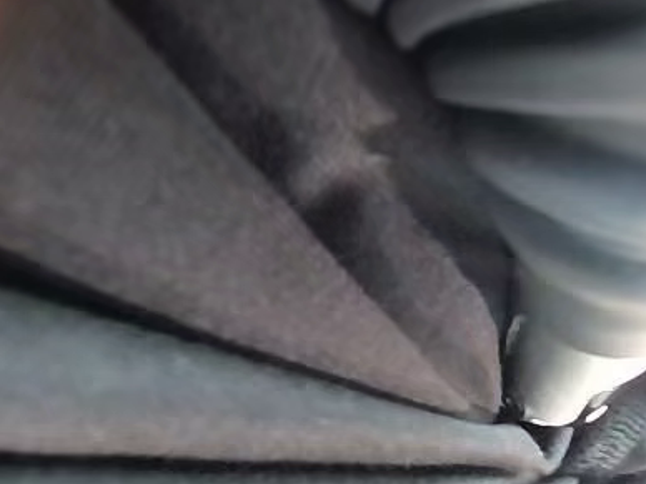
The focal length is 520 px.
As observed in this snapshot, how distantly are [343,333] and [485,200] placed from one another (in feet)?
0.086

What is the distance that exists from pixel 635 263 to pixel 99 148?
0.194 ft

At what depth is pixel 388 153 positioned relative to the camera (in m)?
0.068

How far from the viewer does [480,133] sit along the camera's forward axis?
0.063 meters

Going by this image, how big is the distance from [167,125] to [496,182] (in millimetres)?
38

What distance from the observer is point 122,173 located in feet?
0.177

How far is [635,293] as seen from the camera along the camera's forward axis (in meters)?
0.062

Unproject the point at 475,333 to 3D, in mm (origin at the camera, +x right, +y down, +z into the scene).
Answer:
(24, 14, 78)

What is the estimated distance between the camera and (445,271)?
0.247 feet

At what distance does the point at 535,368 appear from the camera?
7.9 cm

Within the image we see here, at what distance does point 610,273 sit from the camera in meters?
0.062

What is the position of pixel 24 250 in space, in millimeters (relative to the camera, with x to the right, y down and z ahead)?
(-28, 1, 52)

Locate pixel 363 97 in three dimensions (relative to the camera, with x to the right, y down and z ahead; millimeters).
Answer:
(5, -16, 63)

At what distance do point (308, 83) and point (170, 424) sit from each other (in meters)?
0.041

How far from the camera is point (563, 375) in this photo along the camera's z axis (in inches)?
3.01

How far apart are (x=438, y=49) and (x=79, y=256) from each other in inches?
1.69

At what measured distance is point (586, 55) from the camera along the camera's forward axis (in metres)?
0.050
